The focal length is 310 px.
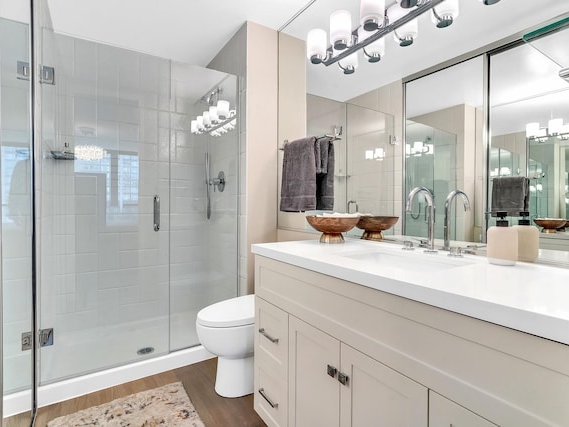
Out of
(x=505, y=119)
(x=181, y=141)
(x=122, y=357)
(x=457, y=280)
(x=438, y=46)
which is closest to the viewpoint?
(x=457, y=280)

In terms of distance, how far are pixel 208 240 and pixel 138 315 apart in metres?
0.75

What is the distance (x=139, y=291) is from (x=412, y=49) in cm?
237

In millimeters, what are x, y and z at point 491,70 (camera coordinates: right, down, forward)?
(799, -552, 1180)

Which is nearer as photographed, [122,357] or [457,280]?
[457,280]

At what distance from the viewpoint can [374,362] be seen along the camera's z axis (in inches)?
35.3

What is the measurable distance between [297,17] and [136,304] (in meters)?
2.34

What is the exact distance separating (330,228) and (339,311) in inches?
25.2

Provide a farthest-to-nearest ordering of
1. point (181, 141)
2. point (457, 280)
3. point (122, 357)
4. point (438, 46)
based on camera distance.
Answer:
point (181, 141) → point (122, 357) → point (438, 46) → point (457, 280)

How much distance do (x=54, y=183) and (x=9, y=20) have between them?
3.78ft

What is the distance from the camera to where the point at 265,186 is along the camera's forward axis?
225 cm

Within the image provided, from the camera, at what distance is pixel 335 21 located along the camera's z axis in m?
1.76

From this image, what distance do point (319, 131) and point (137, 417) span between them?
1887 mm

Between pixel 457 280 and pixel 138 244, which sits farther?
pixel 138 244

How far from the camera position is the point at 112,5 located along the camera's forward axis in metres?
1.99

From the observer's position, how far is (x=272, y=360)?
138 cm

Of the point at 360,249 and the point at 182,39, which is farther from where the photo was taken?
the point at 182,39

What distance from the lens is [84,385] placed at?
1.81 meters

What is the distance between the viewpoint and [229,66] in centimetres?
243

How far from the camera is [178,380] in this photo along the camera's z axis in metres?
1.91

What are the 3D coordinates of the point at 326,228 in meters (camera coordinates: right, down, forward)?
(0.22, 0.08, 1.62)

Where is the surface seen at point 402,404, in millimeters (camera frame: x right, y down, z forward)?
(314, 508, 818)

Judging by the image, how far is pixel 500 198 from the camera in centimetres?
115
